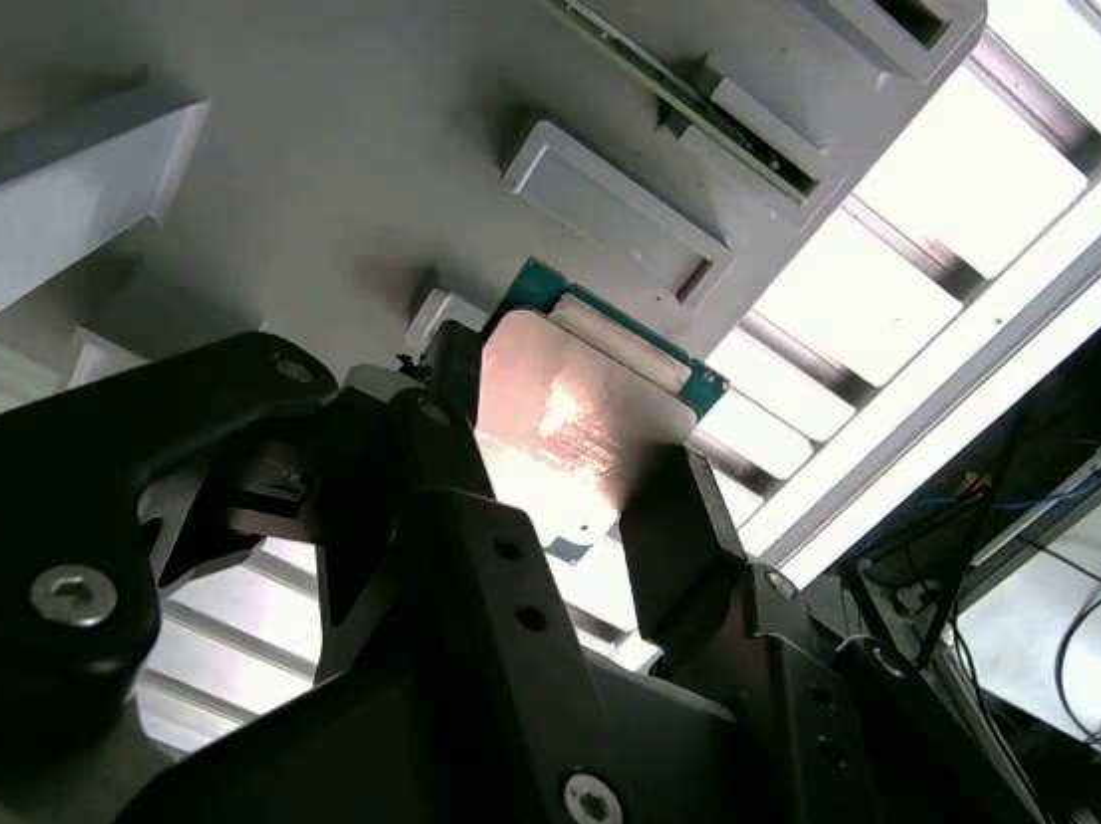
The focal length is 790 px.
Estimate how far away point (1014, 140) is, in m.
0.192
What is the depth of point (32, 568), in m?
0.065
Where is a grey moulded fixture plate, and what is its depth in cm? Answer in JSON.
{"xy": [556, 170], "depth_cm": 18.1}
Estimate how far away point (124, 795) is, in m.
0.062
